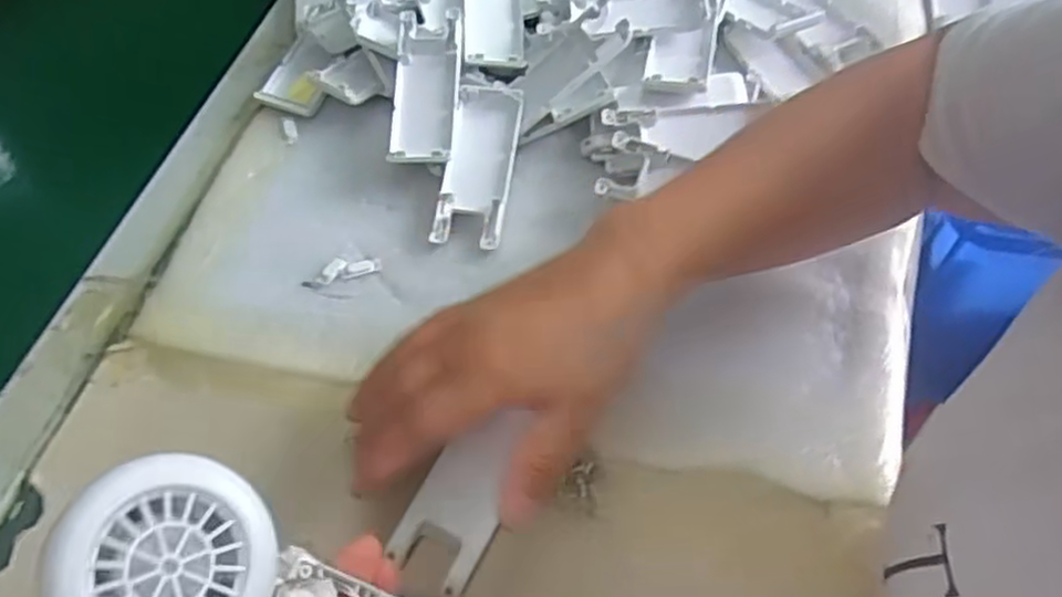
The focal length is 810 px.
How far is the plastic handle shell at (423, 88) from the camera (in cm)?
49.4
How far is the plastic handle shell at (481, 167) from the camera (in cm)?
47.8
